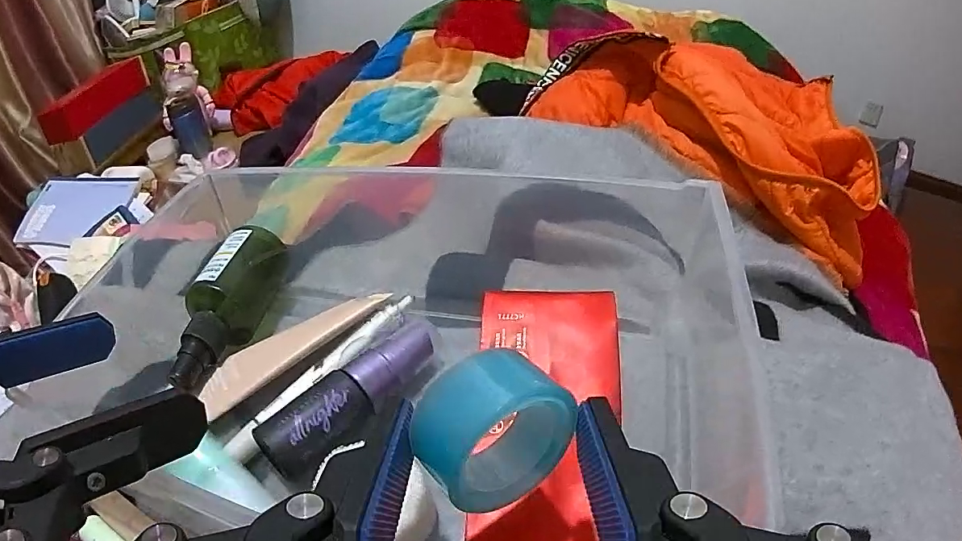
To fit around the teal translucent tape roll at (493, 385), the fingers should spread 3 centimetres.
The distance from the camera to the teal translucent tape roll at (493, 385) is 11 centimetres.
